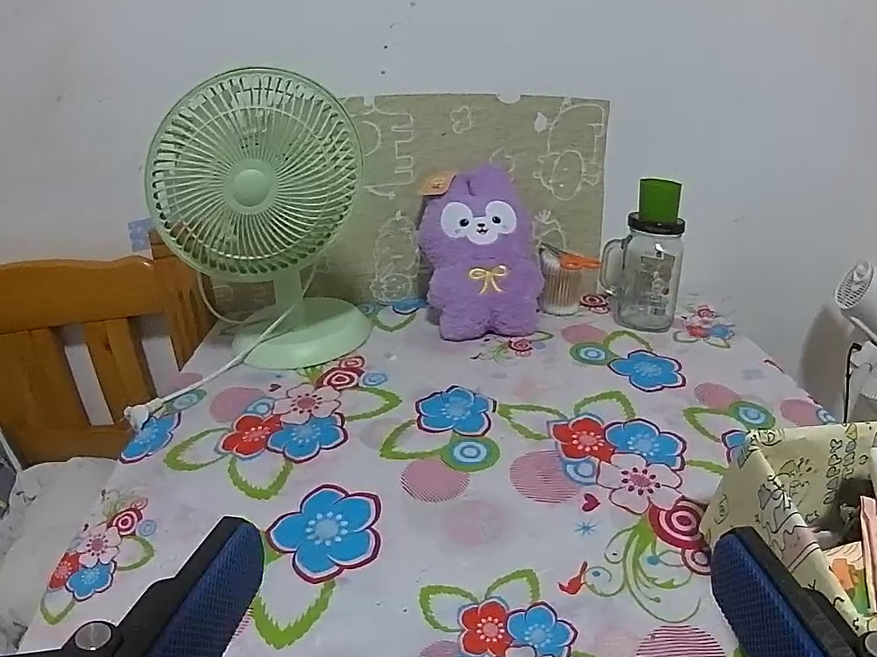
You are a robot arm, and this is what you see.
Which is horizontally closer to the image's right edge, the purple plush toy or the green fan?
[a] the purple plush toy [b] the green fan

[a] the purple plush toy

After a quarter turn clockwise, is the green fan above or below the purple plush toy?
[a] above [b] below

[a] above

